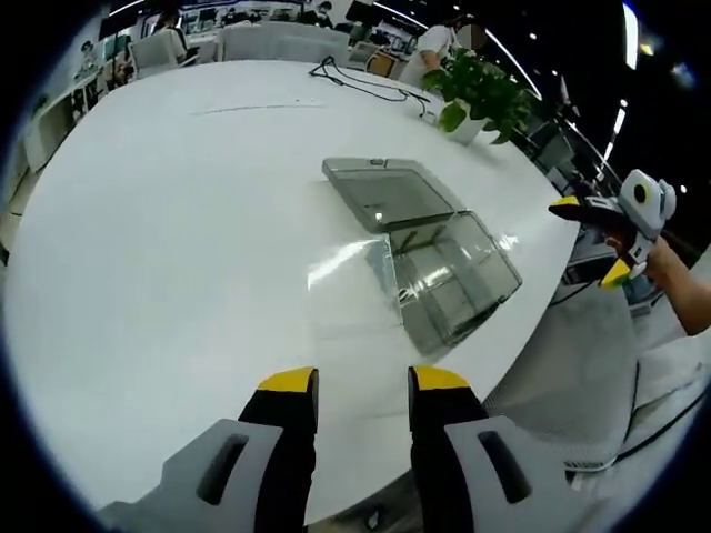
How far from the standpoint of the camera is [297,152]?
295 millimetres

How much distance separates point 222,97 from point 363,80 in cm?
62.2

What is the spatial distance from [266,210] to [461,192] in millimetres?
349

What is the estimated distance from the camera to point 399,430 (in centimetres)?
15.4

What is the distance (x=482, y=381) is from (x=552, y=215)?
0.862 m

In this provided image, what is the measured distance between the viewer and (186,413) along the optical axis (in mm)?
106

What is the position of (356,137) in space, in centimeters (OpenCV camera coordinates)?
(-0.8, -23.3, 37.8)

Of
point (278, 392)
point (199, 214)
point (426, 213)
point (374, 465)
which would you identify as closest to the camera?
point (278, 392)

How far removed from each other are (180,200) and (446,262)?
317mm

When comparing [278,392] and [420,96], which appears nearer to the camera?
[278,392]

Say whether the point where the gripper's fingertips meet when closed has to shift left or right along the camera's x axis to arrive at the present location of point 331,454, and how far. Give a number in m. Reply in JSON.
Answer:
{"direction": "left", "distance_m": 0.024}

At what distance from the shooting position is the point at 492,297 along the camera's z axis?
27.0 centimetres

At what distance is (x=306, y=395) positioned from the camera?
8.2 cm

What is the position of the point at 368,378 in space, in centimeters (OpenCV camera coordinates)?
(0.6, 8.9, 17.1)

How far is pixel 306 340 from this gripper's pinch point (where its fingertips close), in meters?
0.072

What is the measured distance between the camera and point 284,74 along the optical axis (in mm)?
522

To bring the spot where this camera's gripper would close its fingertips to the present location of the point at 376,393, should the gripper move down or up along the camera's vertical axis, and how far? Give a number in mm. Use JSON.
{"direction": "down", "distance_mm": 42}

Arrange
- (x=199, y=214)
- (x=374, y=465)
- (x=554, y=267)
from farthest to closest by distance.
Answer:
1. (x=554, y=267)
2. (x=199, y=214)
3. (x=374, y=465)

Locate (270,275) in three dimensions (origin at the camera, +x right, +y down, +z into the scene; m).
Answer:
(-0.077, 0.008, 0.189)

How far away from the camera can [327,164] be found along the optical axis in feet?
0.809

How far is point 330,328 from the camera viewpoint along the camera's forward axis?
0.183m

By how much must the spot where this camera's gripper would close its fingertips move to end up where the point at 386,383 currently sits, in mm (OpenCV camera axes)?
(17, 37, 58)

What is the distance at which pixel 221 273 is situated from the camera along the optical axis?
0.569 feet

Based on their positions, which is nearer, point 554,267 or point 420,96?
point 554,267

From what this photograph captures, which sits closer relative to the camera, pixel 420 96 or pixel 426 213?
pixel 426 213

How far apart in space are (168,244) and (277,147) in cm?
20.5

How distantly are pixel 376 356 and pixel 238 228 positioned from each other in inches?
6.79
